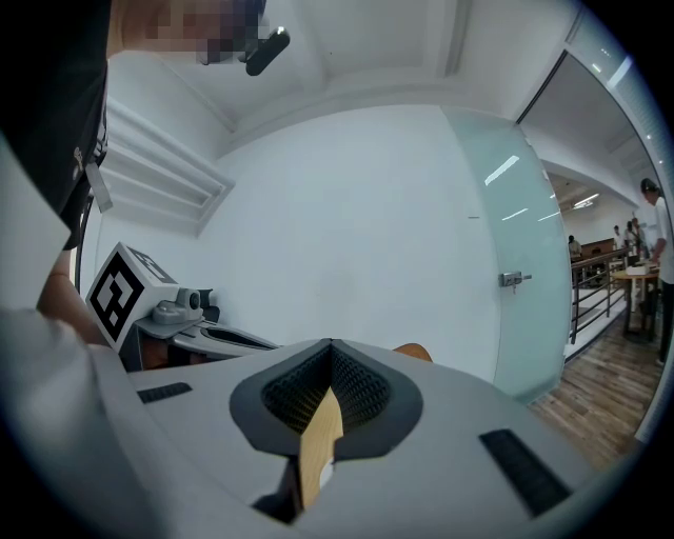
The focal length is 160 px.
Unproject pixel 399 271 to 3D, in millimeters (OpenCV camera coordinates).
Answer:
(369, 30, 877)

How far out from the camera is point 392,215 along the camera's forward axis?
2.981 ft

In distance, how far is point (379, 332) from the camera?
871 mm

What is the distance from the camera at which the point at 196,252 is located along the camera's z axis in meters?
1.276

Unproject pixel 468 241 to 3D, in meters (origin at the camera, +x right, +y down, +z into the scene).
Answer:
(0.801, -0.147, 0.792)

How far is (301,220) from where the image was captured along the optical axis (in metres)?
1.034

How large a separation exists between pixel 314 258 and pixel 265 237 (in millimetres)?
415

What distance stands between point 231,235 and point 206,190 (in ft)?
2.039

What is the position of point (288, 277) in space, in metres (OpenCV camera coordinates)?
(-0.315, 0.076, 1.026)

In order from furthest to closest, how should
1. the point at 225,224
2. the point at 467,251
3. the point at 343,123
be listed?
1. the point at 225,224
2. the point at 343,123
3. the point at 467,251

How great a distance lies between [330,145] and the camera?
3.412 ft

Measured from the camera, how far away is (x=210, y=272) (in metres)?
1.206

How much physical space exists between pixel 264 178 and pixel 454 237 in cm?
144.0

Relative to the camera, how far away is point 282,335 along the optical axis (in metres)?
1.005

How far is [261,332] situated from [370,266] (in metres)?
0.887

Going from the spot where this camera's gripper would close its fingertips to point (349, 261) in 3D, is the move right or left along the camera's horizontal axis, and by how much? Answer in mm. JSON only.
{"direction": "right", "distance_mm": 88}

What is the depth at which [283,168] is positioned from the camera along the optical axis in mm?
1111

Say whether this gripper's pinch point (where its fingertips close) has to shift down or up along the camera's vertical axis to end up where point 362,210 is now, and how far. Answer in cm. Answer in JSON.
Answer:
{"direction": "up", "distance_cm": 40.1}

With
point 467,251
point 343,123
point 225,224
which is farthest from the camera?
point 225,224

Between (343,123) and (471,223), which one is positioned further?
(343,123)

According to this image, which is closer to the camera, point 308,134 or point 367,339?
point 367,339

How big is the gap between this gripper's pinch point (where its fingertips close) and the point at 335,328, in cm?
88.9

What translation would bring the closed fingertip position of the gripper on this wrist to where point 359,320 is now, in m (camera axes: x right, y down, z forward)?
(0.149, 0.270, 0.797)

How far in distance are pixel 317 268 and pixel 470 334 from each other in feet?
3.373

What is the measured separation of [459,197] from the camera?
0.818 meters

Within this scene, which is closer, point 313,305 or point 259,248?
point 313,305

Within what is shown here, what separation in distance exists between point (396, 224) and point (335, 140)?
816 millimetres
